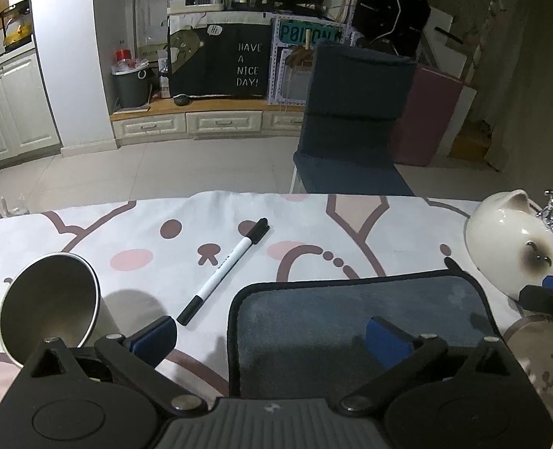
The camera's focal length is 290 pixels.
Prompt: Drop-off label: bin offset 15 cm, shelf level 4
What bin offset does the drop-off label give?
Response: 15 cm

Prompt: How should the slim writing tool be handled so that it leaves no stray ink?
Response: Keep its cap firmly on and grip it around the middle of the barrel.

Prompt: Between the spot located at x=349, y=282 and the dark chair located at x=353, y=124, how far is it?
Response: 32.5 inches

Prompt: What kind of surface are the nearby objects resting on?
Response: A table with a patterned white cover

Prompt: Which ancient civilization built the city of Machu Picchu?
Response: The Inca

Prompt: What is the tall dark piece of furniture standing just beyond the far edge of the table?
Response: It is a dark chair with a high back.

